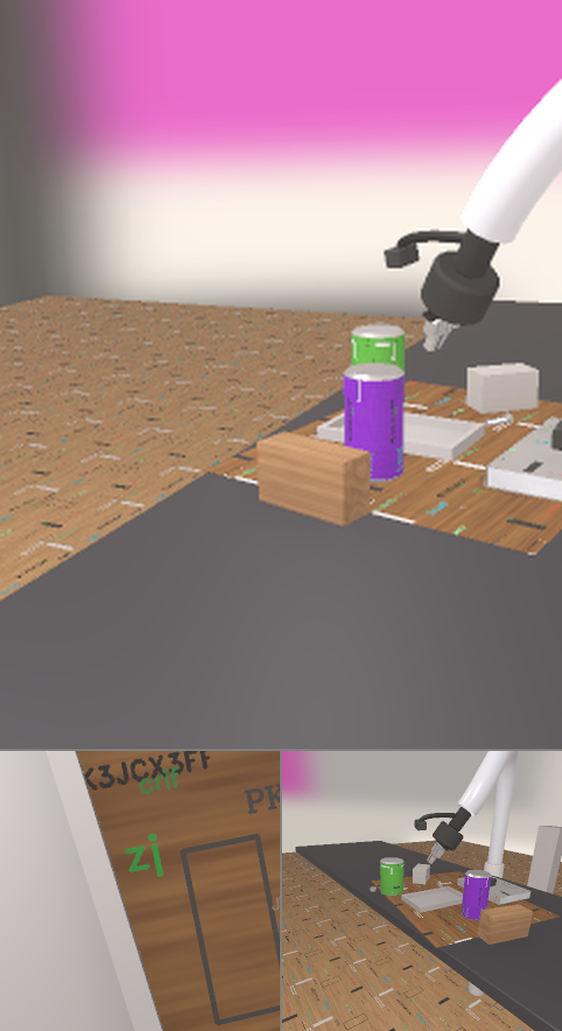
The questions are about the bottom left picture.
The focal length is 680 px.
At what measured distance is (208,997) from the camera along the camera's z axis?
212 mm

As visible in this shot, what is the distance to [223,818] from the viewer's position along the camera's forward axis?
207 millimetres

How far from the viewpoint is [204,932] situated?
21.0 cm

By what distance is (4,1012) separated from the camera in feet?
0.684
